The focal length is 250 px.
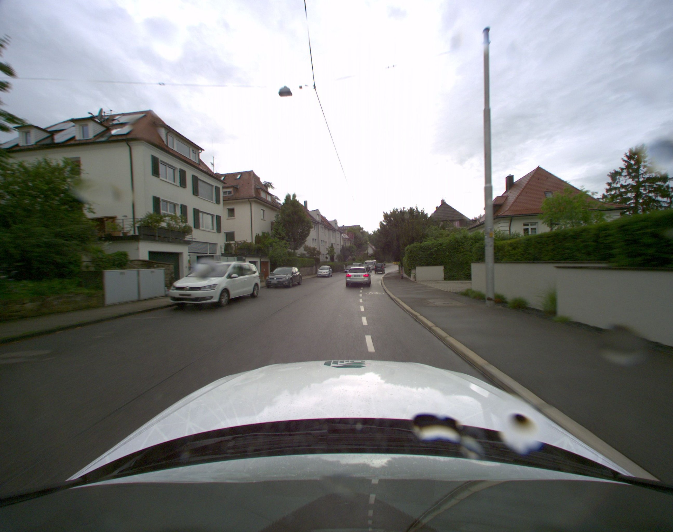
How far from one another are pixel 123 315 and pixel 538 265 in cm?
1216

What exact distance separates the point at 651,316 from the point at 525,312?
8.34 ft

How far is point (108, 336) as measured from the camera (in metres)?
5.24

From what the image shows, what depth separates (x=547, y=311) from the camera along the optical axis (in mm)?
6458

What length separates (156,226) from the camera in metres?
14.6

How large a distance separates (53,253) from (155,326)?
226 inches

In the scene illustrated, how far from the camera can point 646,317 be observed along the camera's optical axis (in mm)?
4308

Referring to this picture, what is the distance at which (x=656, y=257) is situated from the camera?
445 centimetres

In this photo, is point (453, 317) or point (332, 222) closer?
point (453, 317)

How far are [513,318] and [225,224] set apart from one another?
33226 mm

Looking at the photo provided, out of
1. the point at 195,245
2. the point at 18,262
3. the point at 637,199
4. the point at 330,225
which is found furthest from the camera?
the point at 330,225

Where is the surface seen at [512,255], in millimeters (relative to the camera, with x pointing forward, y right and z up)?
(9253, 6292, 322)

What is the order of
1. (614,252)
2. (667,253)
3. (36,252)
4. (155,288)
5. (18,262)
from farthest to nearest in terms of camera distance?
(155,288), (36,252), (18,262), (614,252), (667,253)

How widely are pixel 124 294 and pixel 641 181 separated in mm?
52671

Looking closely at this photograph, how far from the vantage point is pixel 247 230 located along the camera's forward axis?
31939 millimetres

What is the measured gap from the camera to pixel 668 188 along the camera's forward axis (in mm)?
32696

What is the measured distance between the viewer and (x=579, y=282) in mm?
5564

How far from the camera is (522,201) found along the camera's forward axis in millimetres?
24264

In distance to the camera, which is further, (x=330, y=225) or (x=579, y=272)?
(x=330, y=225)

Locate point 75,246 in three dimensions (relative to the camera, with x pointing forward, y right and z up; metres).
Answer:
(9.08, -9.58, 0.64)

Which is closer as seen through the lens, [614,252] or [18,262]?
[614,252]

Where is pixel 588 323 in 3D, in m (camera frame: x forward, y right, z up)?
(5.36, 5.26, -1.23)

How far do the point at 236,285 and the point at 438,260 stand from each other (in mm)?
16187
